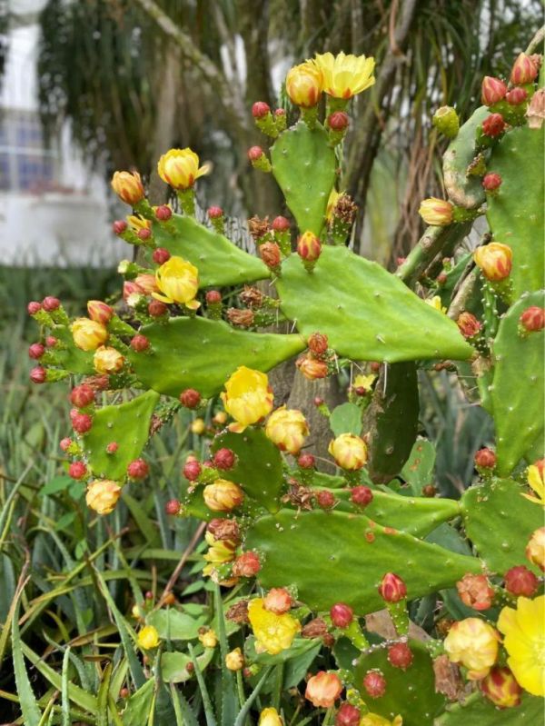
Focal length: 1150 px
What distance is there between the cactus flower bud at (501, 688) and the flat cactus segment at (347, 559)?
roughly 6.6 inches

what is distance of the spot at (178, 272) to the camera
roughly 39.4 inches

Is the cactus flower bud at (501, 688) at less than 20 inches from the camera?
no

Find the depth of the flat cactus segment at (347, 559).
roughly 38.5 inches

How much distance separates the camera from the yellow cactus flower at (247, 397)?
roughly 36.7 inches

Say the depth of the spot at (305, 279).
roughly 41.8 inches

How far off is the spot at (512, 324) from whoever took this picture?
roughly 39.3 inches

Depth to the spot at (238, 494), please.
roughly 38.6 inches

